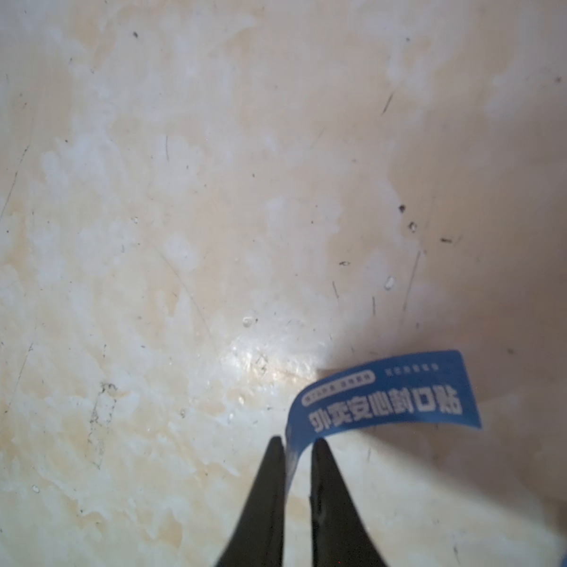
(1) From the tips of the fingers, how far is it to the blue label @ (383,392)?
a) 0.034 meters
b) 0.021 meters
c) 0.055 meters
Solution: a)
